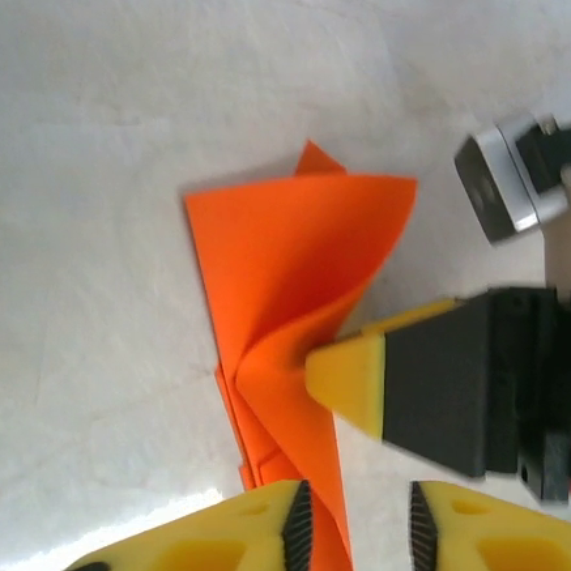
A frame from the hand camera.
The sideways and vertical offset from the gripper's axis to the paper plane at (292,273) is 2.4 centimeters to the left and 0.4 centimeters up.
Depth-wise, along the approach, the paper plane at (292,273) lies in front of the fingers by 10.5 centimeters.
